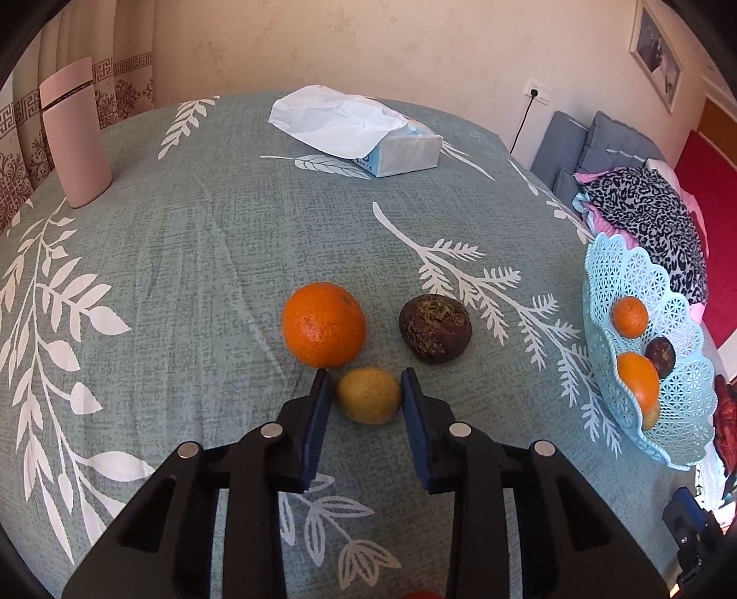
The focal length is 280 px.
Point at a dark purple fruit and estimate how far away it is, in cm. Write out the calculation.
Location: (434, 328)
Edge pixels: (420, 295), (452, 360)
Size in pixels = sqrt((452 - 420)**2 + (360 - 295)**2) = 72 px
Real size ~ 3.7 cm
Distance = focal length * real size / size in pixels = 280 * 3.7 / 72 = 14.4 cm
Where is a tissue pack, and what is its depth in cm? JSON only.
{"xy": [359, 132], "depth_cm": 20.8}
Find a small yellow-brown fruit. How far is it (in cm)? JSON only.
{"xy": [369, 400], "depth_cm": 10.7}
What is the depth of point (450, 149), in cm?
33.3
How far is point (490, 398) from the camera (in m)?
0.136
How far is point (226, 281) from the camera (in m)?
0.150
